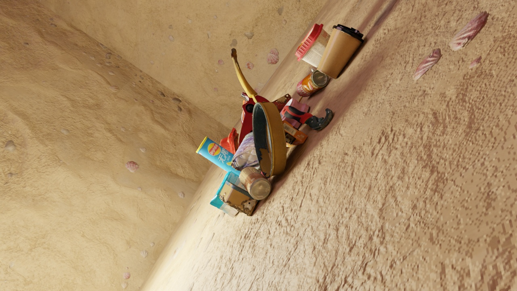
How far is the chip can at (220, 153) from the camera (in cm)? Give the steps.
Opposite edges: (198, 146), (239, 172)
Real size parallel to the image plane ≈ 17.9 cm
Size in the image = √((239 − 198)² + (172 − 146)²) = 49 px
Focal length ≈ 370 px
Depth = focal length × real size / size in the image = 370 × 17.9 / 49 = 135.2 cm
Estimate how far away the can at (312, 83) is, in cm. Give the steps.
Opposite edges: (300, 96), (323, 73)
Real size parallel to the image plane ≈ 10.3 cm
Size in the image = √((323 − 300)² + (96 − 73)²) = 33 px
Depth = focal length × real size / size in the image = 370 × 10.3 / 33 = 115.5 cm
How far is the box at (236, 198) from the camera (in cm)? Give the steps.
Opposite edges: (221, 190), (255, 208)
Real size parallel to the image plane ≈ 10.9 cm
Size in the image = √((255 − 221)² + (208 − 190)²) = 38 px
Depth = focal length × real size / size in the image = 370 × 10.9 / 38 = 106.1 cm
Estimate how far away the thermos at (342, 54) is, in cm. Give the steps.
Opposite edges: (351, 27), (331, 78)
Real size parallel to the image plane ≈ 14.9 cm
Size in the image = √((351 − 331)² + (78 − 27)²) = 55 px
Depth = focal length × real size / size in the image = 370 × 14.9 / 55 = 100.2 cm
